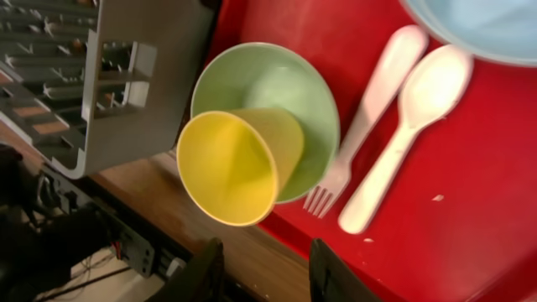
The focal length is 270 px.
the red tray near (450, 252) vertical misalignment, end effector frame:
Down by 8.8 centimeters.
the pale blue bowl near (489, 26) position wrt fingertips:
Right by 13.0 centimeters, then up by 7.2 centimeters, then forward by 10.3 centimeters.
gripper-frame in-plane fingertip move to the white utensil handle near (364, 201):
Right by 7.9 centimeters, then down by 5.8 centimeters.
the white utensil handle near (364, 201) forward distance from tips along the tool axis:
11.1 centimeters.
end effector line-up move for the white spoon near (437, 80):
Right by 11.0 centimeters, then up by 4.0 centimeters.
